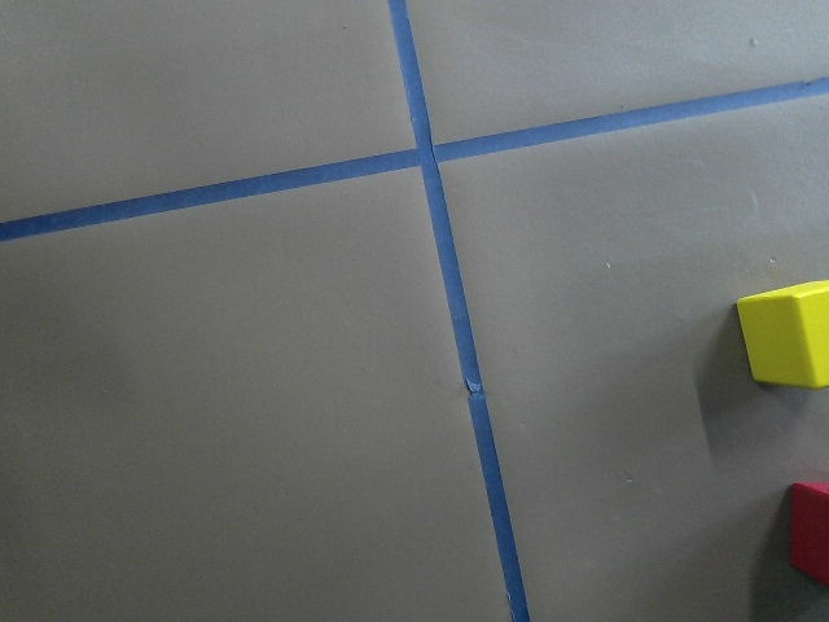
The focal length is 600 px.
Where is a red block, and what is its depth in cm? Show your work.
Position in the image: (810, 495)
Edges: (809, 482), (809, 574)
Apparent size = 574 - 482 = 92 px
Real size ≈ 5.2 cm
Depth = focal length × real size / apparent size = 600 × 5.2 / 92 = 33.9 cm
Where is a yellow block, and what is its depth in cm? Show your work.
Position in the image: (784, 323)
Edges: (783, 289), (783, 384)
Apparent size = 384 - 289 = 95 px
Real size ≈ 5.2 cm
Depth = focal length × real size / apparent size = 600 × 5.2 / 95 = 32.8 cm
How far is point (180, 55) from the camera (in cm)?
32.8
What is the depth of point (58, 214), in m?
0.321
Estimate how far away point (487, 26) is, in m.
0.344
